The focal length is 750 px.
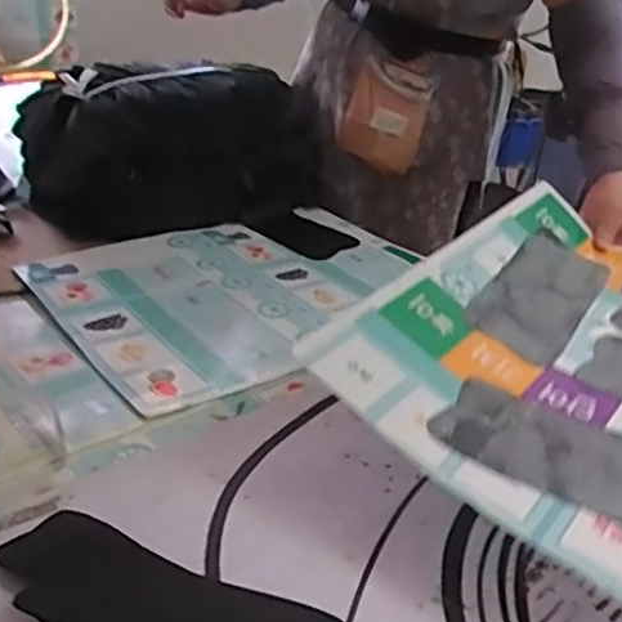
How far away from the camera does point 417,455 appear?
1.841 ft

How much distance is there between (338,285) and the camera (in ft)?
3.222

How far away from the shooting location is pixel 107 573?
53.9 centimetres

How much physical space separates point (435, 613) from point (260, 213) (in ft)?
2.494

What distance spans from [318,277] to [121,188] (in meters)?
0.301

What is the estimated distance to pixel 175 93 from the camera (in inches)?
37.94

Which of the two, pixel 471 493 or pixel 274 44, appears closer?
pixel 471 493

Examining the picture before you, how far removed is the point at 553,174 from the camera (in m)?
1.659

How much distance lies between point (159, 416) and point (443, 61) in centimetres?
68.7

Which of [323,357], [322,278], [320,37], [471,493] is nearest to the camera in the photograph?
[471,493]

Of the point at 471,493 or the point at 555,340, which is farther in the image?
the point at 555,340

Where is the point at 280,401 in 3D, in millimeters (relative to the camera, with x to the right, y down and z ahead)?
(-31, 90, 748)

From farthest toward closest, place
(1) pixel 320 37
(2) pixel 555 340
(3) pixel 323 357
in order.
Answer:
(1) pixel 320 37 → (2) pixel 555 340 → (3) pixel 323 357

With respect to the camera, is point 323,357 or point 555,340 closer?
point 323,357

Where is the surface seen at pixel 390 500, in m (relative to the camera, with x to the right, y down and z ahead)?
(0.068, 0.160, 0.631)

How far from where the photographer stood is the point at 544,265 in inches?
31.52

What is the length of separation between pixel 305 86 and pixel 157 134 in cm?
30.3

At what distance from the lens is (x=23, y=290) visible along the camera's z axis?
939 mm

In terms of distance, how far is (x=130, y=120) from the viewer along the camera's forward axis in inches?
38.56

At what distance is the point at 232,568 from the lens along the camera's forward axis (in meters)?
0.555

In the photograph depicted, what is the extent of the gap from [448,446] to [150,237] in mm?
662

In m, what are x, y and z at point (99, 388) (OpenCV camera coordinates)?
(-0.216, 0.079, 0.777)

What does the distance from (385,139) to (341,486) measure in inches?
26.24
